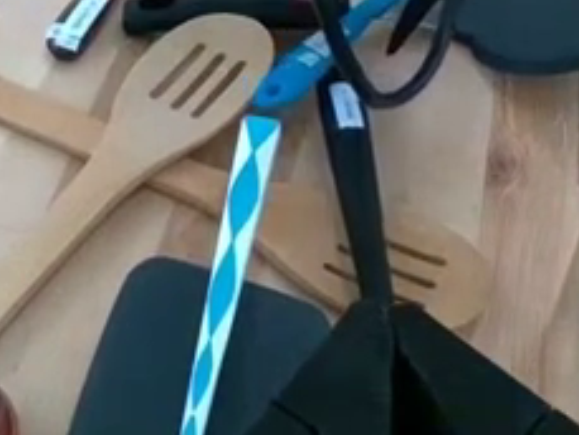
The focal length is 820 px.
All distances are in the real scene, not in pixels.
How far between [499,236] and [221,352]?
14.9 centimetres

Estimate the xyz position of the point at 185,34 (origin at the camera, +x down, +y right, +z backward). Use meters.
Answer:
(-0.091, -0.051, -0.408)

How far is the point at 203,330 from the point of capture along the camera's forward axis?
27.9 cm

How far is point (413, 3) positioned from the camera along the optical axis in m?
0.369

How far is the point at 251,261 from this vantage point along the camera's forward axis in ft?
1.146

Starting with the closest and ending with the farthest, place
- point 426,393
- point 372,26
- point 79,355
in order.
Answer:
point 426,393
point 79,355
point 372,26

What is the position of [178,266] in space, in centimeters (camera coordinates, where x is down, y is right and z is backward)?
(1.7, -3.9, -29.4)

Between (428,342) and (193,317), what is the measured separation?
0.662 ft

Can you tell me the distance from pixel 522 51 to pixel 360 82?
0.099m

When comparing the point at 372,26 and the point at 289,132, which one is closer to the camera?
the point at 289,132

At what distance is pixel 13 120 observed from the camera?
38.6 centimetres

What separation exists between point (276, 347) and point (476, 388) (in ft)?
0.679

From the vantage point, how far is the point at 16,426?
0.292 m

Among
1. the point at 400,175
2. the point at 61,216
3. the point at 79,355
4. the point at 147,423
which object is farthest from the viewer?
the point at 400,175

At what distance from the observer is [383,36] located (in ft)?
1.436

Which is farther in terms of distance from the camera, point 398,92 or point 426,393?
point 398,92

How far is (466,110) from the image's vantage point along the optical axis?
40.9 cm

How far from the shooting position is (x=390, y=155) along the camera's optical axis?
389 millimetres

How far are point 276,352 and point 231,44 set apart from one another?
0.590 ft

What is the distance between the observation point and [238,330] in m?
0.284

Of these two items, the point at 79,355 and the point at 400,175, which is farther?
the point at 400,175

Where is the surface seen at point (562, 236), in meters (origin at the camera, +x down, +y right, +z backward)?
(0.008, 0.122, -0.364)
